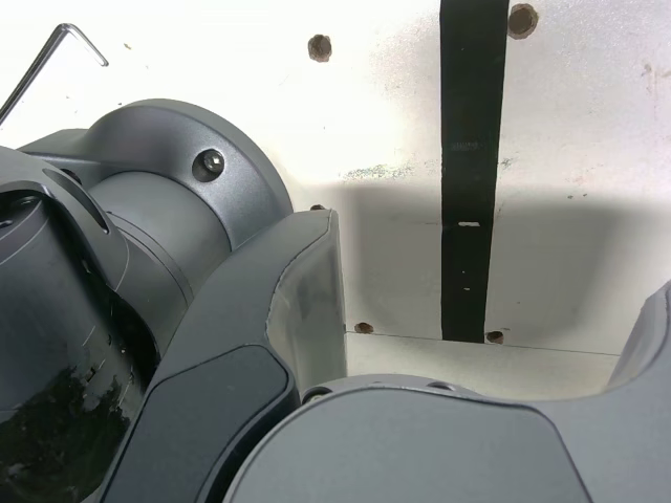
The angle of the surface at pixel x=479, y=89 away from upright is 89°.
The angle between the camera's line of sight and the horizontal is 52°.
